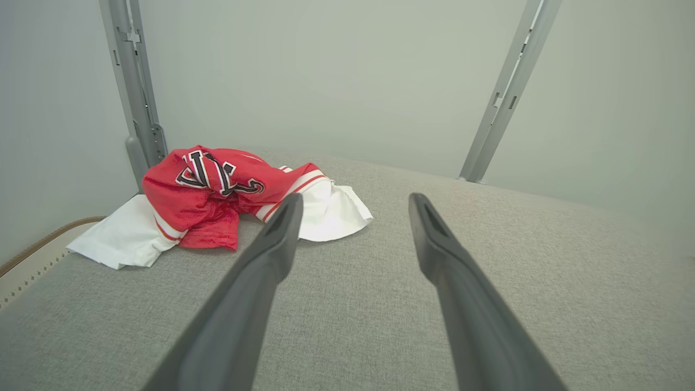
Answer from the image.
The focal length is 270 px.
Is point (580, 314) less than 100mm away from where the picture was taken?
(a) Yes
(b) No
b
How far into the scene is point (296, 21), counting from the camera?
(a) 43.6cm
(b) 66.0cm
b
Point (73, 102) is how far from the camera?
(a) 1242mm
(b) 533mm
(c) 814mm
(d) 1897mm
b
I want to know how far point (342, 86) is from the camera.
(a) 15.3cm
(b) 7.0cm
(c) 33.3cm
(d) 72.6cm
d
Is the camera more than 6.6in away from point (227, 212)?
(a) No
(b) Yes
b
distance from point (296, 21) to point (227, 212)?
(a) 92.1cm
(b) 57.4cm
b
